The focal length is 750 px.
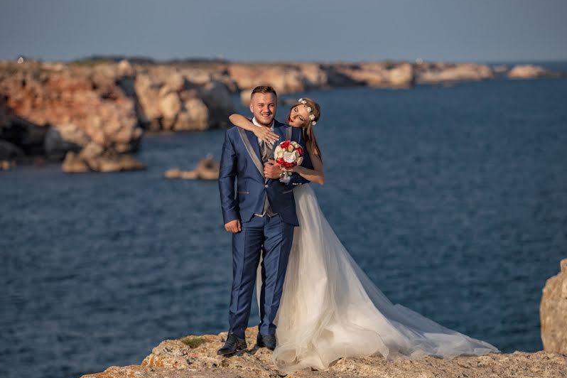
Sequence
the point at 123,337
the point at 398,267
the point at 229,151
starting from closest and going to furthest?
the point at 229,151 → the point at 123,337 → the point at 398,267

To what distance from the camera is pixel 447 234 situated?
1446 inches

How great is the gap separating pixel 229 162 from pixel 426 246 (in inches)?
1119

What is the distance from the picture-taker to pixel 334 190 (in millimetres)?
49962

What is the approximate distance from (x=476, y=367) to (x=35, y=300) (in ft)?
76.2

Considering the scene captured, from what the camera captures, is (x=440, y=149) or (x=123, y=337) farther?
(x=440, y=149)

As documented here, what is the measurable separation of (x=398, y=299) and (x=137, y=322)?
9160mm

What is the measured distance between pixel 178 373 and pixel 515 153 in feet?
219

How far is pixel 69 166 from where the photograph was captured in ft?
187

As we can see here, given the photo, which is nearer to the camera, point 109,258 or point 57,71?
point 109,258

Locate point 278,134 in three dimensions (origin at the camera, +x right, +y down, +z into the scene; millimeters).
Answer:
(-43, -512, 7069)

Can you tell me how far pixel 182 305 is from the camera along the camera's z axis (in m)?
26.1

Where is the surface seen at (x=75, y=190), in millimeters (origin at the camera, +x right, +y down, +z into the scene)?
(-13907, 120, 50229)

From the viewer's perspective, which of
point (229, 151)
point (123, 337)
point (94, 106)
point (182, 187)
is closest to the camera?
point (229, 151)

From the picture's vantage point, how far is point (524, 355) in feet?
23.2

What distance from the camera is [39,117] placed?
64634 millimetres

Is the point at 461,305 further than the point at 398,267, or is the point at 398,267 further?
the point at 398,267

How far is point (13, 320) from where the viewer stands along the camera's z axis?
2518 cm

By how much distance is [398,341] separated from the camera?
7.06 meters

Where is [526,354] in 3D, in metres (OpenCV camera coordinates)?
(2.32, 1.58, 7.14)

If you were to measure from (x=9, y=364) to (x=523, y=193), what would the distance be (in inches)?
1412

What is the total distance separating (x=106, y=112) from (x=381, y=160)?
24.1 metres

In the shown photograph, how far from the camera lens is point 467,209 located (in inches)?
1704
